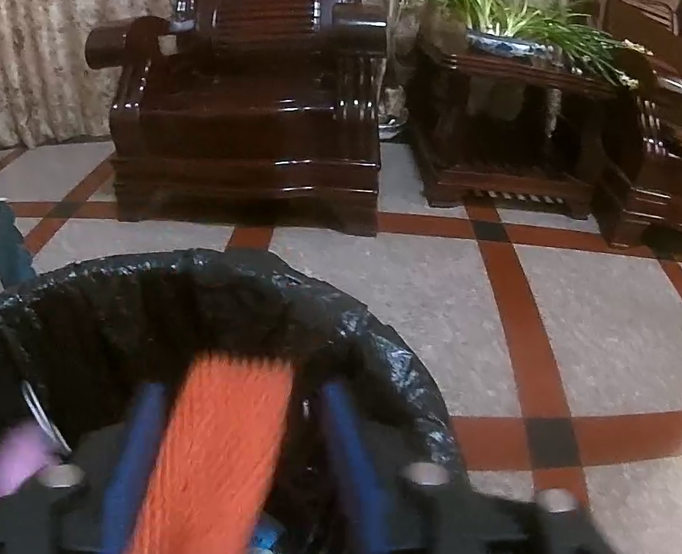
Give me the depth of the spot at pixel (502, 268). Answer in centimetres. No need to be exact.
Roughly 121 centimetres
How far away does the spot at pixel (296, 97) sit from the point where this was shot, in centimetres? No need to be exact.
Roughly 121 centimetres
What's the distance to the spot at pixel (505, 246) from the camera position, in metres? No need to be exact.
Roughly 1.30 metres
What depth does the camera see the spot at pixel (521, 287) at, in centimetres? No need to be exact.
Roughly 115 centimetres
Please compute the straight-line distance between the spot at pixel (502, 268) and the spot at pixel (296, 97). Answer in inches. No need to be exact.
Roughly 29 inches
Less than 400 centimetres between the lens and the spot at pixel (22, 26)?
Yes
